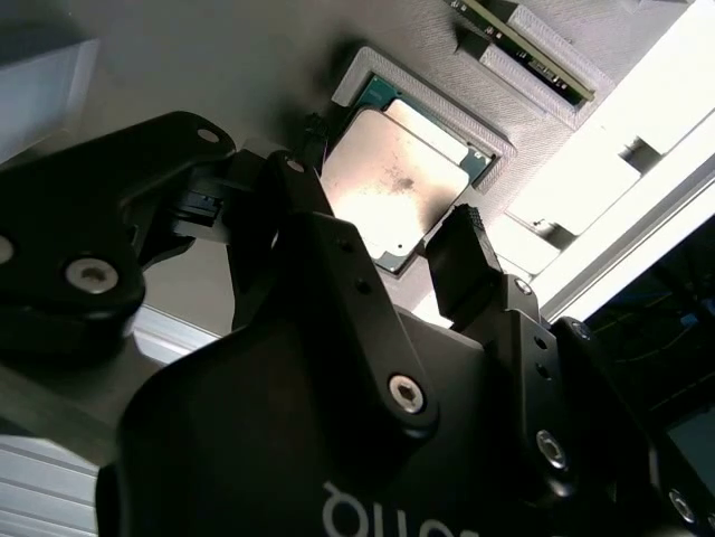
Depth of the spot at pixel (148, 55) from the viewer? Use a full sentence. From where the picture was taken, the spot at pixel (148, 55) is about 133 millimetres away.
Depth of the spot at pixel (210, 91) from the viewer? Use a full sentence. From where the picture was taken, the spot at pixel (210, 91) is about 139 millimetres away.
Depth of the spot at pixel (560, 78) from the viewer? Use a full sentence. From where the picture was taken, the spot at pixel (560, 78) is about 115 millimetres away.
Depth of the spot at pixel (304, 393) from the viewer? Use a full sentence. From where the picture was taken, the spot at pixel (304, 393) is about 70 millimetres away.
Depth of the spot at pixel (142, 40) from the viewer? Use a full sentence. From where the picture was taken, the spot at pixel (142, 40) is about 131 millimetres away.
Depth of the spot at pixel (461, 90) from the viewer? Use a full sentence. From where the picture was taken, the spot at pixel (461, 90) is about 138 millimetres away.
